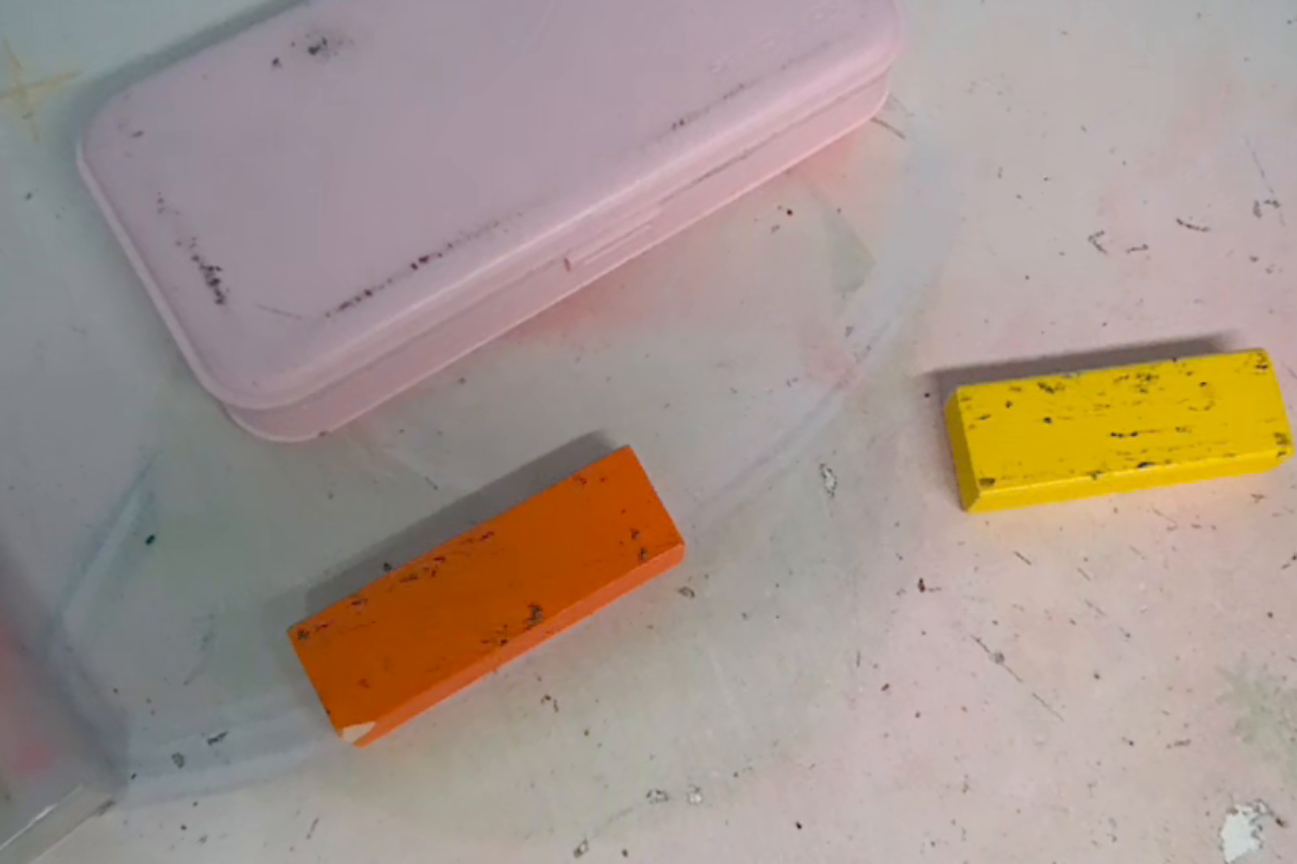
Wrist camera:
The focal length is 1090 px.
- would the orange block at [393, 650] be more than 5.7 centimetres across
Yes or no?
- no
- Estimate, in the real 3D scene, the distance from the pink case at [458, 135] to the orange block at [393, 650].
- 11.7 centimetres
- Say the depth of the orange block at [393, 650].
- 25.1 centimetres
